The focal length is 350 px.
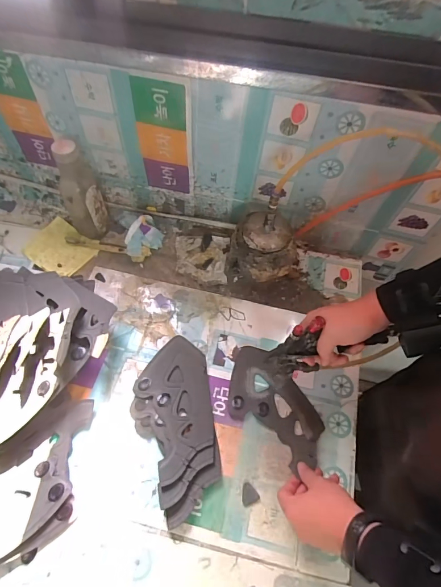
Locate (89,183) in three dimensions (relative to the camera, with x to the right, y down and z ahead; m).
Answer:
(-0.247, -0.208, 0.652)

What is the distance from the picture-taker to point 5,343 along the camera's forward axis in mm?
564

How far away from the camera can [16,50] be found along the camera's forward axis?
53.3 cm

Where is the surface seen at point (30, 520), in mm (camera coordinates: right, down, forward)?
(-266, 319, 485)

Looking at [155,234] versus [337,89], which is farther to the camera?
[155,234]

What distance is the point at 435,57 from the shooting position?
0.411 metres

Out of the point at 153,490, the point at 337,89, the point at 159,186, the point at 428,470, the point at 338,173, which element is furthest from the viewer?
the point at 159,186

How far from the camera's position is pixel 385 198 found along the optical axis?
0.599m

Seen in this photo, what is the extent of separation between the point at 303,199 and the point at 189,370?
374 millimetres

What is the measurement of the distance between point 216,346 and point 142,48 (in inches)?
18.65

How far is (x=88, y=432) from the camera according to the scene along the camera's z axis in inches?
21.66

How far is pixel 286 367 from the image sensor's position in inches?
20.31

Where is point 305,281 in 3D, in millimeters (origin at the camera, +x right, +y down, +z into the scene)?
(171, -23, 697)

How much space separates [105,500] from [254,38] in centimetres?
67.1

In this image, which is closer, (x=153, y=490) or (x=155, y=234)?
(x=153, y=490)

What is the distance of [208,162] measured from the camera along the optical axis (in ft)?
2.038

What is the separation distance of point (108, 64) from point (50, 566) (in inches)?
28.44

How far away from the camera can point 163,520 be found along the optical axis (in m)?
0.499

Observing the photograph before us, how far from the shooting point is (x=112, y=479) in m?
0.524

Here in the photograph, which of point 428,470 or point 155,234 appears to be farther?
point 155,234

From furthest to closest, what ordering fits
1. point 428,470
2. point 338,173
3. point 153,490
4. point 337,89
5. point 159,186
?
point 159,186 → point 338,173 → point 153,490 → point 337,89 → point 428,470

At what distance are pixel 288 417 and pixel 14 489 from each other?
0.430 meters

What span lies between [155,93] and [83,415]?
51.9 centimetres
